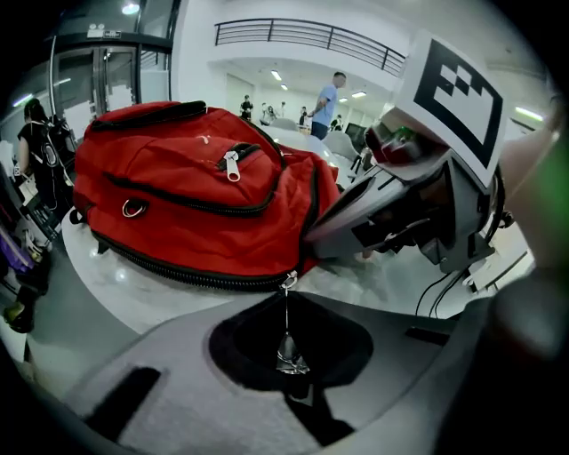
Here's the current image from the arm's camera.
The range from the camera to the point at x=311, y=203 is 18.0 centimetres.
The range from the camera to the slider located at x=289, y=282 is 11.8 centimetres.
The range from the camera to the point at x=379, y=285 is 13.1 centimetres.
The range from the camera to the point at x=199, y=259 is 10.1 centimetres.
